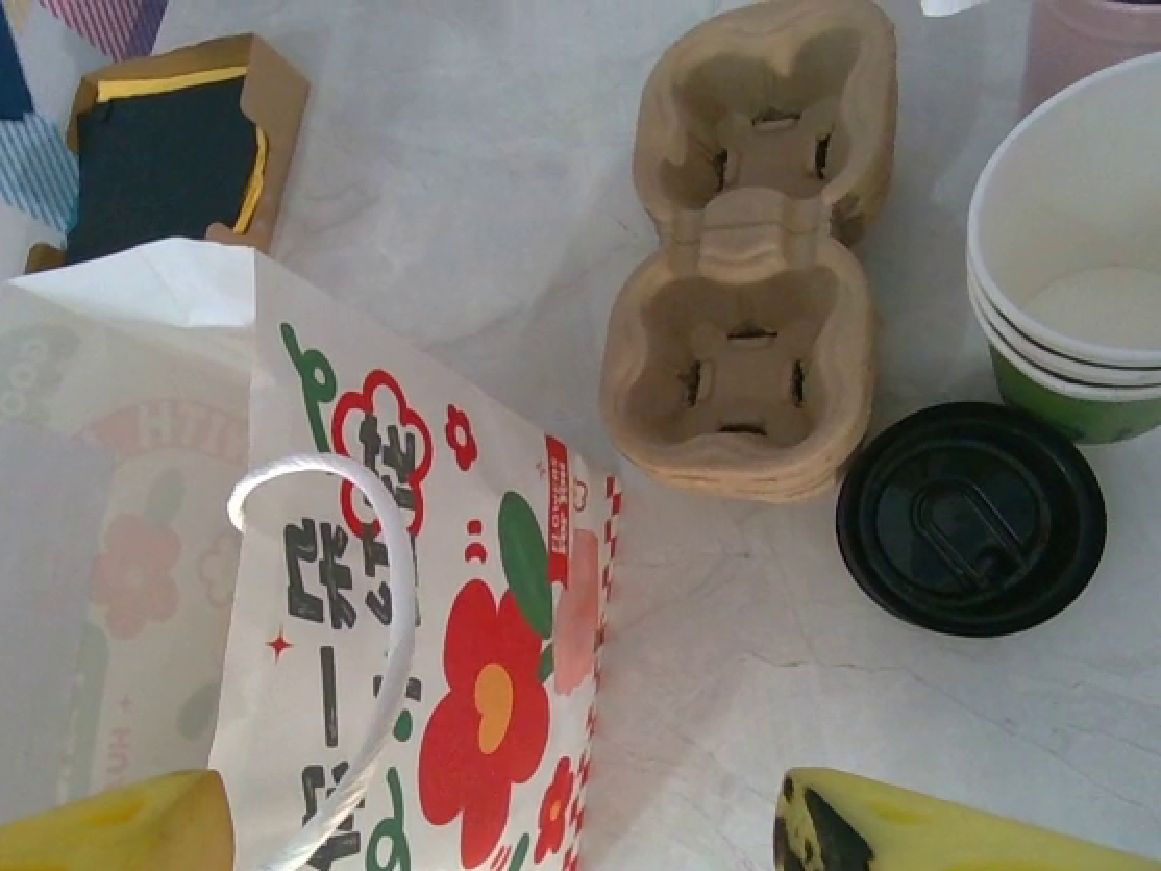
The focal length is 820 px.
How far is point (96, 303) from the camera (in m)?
0.256
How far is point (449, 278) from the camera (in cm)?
51.7
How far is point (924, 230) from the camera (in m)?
0.381
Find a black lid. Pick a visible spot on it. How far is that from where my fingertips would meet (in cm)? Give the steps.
Where the fingertips would meet: pixel (501, 811), depth ≈ 9.3 cm
Black lid: pixel (972, 509), depth ≈ 32.6 cm
Ahead = object depth - fingertip depth = 32.6 - 9.3 = 23.3 cm
Right of the fingertips ≈ 19.2 cm
Down from the fingertips ≈ -3.2 cm
Straight-line distance = √(ahead² + right² + down²) = √(23.3² + 19.2² + (-3.2)²) = 30.4 cm
